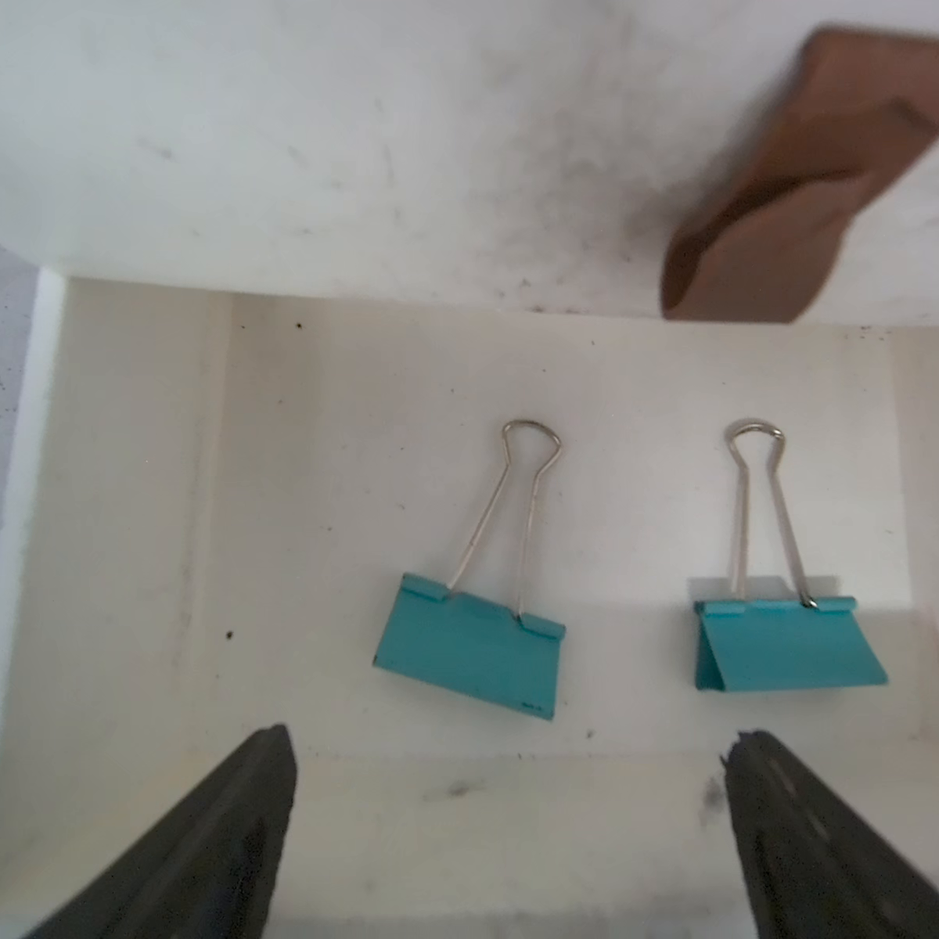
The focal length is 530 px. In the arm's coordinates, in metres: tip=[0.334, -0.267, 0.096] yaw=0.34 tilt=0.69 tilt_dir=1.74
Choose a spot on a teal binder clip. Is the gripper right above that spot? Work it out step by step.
Teal binder clip: at (476, 647)
Spot straight below the gripper: (493, 693)
Error right in the image ≈ -0.005 m
Error up in the image ≈ 0.011 m
Image right, in the arm's axes = (cos(yaw), sin(yaw)) = (cos(0.34), sin(0.34)) = (0.943, 0.333)
Image up, in the arm's axes = (-sin(yaw), cos(yaw)) = (-0.333, 0.943)
Move = error right · image right + error up · image up = -0.005 · (0.943, 0.333) + 0.011 · (-0.333, 0.943) = (-0.008, 0.009) m
Target = tip + move = (0.334, -0.267) + (-0.008, 0.009) = (0.326, -0.258) m
Length of the move = √((-0.008)² + 0.009²) = 0.012 m
Lined up (within 0.02 m)? 0.012 < 0.02, so yes
